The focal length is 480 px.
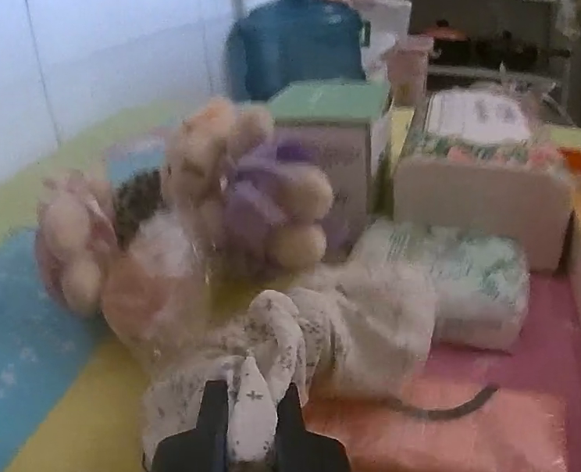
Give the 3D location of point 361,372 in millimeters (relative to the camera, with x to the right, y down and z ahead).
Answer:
(20, 37, 128)

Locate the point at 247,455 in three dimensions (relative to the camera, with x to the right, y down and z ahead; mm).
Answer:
(-9, 48, 97)

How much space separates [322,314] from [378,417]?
0.035m

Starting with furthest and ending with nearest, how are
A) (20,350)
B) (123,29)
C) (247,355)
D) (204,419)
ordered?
(123,29) → (20,350) → (247,355) → (204,419)

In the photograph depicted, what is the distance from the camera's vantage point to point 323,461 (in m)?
0.084

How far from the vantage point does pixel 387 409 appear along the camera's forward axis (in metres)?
0.133

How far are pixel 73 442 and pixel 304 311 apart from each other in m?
0.095

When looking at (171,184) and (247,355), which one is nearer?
(247,355)

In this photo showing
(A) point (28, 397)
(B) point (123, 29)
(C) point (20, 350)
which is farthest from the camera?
(B) point (123, 29)

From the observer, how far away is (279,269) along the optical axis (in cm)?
19.4

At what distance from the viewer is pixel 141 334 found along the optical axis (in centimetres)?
16.5

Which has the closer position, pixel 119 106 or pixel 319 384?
pixel 319 384

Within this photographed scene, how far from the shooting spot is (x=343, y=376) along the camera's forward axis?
0.127 meters

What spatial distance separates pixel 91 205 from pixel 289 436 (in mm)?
137

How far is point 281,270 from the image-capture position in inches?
7.59

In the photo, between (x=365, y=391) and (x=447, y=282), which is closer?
(x=365, y=391)

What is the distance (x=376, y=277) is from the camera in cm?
14.2

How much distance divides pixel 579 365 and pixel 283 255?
12.5 cm

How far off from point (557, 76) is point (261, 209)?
1.959 meters

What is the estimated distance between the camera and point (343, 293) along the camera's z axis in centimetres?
14.2

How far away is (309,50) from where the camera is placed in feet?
3.021

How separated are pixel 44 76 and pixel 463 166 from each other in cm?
45.4

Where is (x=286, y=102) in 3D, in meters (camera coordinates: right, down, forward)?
(-0.002, -0.071, 0.250)
